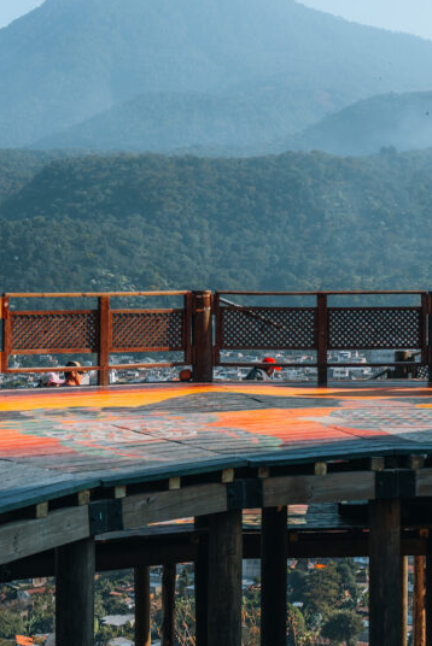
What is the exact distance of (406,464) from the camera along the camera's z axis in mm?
9298

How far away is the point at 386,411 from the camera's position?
11.6 meters

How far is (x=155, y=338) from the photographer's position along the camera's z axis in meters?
13.5

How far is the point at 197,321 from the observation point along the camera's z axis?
13.6 metres

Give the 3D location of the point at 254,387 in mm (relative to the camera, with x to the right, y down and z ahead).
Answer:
(458, 782, 13652)

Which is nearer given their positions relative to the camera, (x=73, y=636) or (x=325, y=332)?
(x=73, y=636)

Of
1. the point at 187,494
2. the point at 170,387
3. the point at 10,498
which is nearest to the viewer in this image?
the point at 10,498

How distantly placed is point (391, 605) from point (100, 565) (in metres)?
2.73

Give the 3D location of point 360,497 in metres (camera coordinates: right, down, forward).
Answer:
(1.16, 1.41, 9.23)

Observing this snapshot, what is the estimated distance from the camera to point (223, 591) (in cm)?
900

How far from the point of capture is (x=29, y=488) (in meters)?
7.20

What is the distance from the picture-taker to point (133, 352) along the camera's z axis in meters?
13.5

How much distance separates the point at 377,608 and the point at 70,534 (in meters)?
3.18

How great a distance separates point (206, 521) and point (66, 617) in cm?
173

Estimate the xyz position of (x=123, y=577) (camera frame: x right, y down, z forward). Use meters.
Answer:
(-3.45, 9.44, 41.82)

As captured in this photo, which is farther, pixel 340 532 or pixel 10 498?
pixel 340 532

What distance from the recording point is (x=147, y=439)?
370 inches

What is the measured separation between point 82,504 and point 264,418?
3.45 metres

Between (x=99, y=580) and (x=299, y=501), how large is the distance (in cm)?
3274

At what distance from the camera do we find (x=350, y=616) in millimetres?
30759

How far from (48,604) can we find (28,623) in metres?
3.13

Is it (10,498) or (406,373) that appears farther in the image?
(406,373)

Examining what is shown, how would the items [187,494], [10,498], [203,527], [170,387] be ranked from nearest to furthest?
[10,498]
[187,494]
[203,527]
[170,387]
